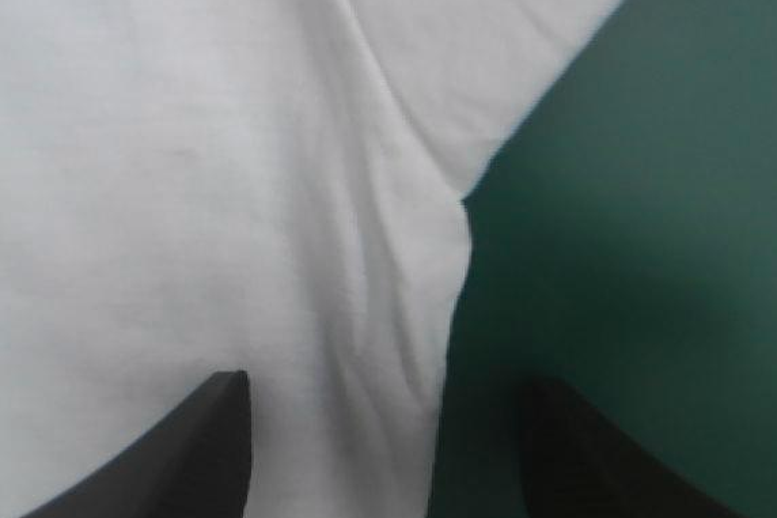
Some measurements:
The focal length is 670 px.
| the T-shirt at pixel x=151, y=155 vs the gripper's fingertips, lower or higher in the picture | higher |
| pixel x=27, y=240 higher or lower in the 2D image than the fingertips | higher |
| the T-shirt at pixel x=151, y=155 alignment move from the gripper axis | left: 42 millimetres, then up: 46 millimetres |
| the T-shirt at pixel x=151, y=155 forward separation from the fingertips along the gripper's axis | 15 millimetres |
